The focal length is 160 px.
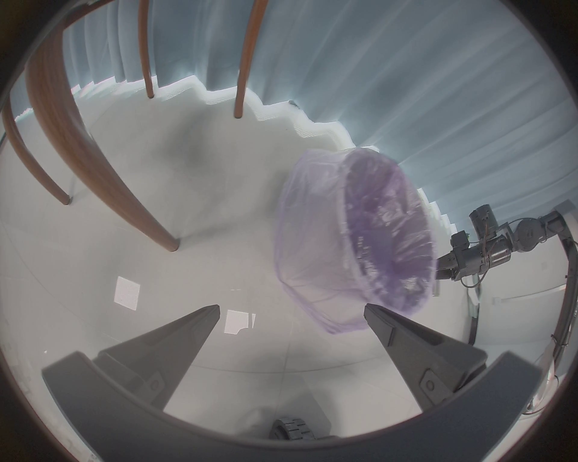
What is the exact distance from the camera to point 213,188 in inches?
13.34

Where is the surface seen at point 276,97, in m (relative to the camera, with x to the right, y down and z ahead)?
(-0.045, -0.462, 0.431)

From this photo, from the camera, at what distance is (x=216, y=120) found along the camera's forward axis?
38.9cm

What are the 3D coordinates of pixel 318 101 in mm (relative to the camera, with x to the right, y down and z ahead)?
(93, -423, 407)

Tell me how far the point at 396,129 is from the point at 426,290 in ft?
2.13

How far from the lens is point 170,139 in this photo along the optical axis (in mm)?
324

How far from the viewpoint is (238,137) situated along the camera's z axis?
15.78 inches

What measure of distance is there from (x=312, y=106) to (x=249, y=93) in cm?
26.2

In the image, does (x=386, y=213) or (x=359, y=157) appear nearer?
(x=359, y=157)

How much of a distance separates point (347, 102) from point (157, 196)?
0.65 m

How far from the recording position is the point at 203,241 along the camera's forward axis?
0.999 ft

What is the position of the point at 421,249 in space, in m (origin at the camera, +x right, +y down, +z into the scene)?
(0.221, 0.029, 0.209)

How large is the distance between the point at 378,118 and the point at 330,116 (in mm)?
174

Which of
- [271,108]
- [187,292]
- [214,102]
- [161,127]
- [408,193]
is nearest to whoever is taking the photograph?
[408,193]

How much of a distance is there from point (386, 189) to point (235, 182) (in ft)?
1.07

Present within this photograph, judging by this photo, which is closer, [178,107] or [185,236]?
[185,236]

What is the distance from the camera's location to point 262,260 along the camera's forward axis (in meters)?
0.34

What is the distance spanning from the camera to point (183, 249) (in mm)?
284

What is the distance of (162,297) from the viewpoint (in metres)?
0.24

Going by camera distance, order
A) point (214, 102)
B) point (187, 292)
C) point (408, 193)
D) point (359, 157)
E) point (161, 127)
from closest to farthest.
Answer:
point (359, 157), point (408, 193), point (187, 292), point (161, 127), point (214, 102)

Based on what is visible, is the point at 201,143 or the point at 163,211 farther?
the point at 201,143

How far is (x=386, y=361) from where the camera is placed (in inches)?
15.46

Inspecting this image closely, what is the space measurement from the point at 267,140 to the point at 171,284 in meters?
0.46
